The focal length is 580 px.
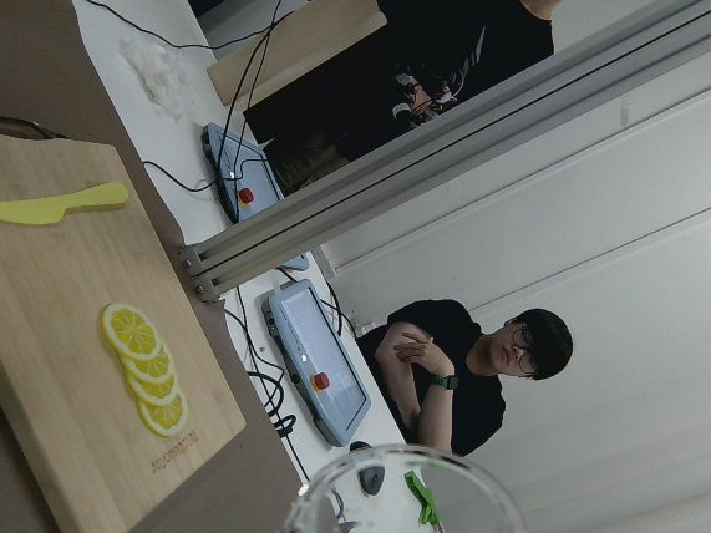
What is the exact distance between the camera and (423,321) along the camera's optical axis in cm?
168.6

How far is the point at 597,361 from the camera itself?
2443 mm

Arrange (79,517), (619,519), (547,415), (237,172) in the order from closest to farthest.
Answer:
(79,517)
(237,172)
(619,519)
(547,415)

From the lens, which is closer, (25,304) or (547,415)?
(25,304)

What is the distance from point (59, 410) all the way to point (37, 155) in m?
0.227

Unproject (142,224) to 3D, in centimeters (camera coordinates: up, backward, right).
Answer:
(4.3, -58.9, -21.9)

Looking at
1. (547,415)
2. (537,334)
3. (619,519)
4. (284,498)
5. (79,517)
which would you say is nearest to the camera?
(79,517)

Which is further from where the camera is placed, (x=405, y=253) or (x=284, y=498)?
(x=405, y=253)

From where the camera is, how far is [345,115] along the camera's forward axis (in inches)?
61.20

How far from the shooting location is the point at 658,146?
2249mm

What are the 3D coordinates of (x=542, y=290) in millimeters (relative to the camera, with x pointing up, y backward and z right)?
(-103, -2437, 788)

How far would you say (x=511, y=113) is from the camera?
53.9 centimetres

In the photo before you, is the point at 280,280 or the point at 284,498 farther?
the point at 280,280

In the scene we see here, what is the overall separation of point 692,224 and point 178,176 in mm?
2083

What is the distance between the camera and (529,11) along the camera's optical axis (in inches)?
59.09

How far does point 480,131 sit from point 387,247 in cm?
199.0

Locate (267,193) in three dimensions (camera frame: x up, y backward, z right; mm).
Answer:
(150, -1181, -182)

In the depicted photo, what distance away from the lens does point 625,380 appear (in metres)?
2.432

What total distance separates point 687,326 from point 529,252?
693mm

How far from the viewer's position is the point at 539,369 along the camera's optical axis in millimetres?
1648

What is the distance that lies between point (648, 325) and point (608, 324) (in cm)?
15.3

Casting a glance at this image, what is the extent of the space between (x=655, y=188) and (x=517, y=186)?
52.5cm

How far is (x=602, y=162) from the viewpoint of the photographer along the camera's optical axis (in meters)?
2.302
